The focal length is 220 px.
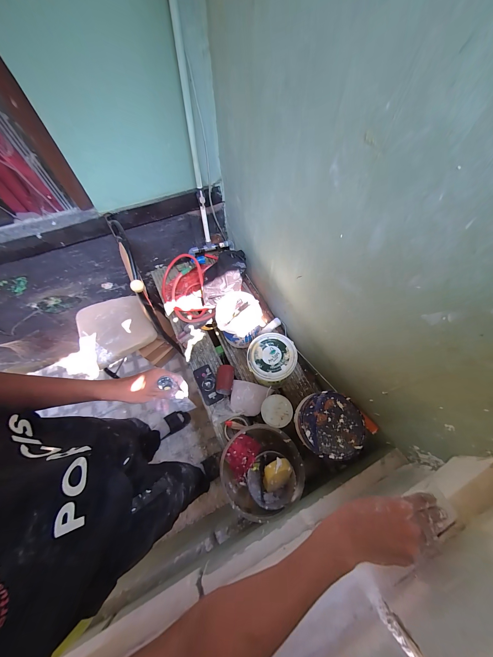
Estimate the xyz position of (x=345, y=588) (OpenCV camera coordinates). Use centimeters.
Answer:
(13.6, 35.7, 30.7)

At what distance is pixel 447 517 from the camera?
33.0cm

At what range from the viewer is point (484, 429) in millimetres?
376

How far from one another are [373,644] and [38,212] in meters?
1.367

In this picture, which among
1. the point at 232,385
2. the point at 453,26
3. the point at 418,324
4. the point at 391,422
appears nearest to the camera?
the point at 453,26

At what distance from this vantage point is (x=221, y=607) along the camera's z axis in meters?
0.269

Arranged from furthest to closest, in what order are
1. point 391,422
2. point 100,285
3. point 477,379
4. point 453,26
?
point 100,285 → point 391,422 → point 477,379 → point 453,26

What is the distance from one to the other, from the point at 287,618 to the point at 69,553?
0.261 metres

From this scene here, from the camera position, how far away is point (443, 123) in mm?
266

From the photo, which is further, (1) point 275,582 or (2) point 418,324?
(2) point 418,324

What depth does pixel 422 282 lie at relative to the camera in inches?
14.84

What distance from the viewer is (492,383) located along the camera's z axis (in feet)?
1.109

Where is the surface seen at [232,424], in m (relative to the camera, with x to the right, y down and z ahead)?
(-0.052, 0.366, 0.854)

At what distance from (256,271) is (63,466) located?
3.135ft

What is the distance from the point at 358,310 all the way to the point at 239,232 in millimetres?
730

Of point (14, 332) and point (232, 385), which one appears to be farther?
point (14, 332)

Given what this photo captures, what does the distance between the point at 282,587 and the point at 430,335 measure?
44.0 centimetres

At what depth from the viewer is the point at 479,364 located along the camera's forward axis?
1.127 feet

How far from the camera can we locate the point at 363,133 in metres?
0.356

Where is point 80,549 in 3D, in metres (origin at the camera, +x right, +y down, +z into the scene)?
(-0.192, 0.257, 0.259)

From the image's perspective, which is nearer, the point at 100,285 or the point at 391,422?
the point at 391,422

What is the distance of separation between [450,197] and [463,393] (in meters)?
0.317

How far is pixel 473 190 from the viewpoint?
0.268 metres
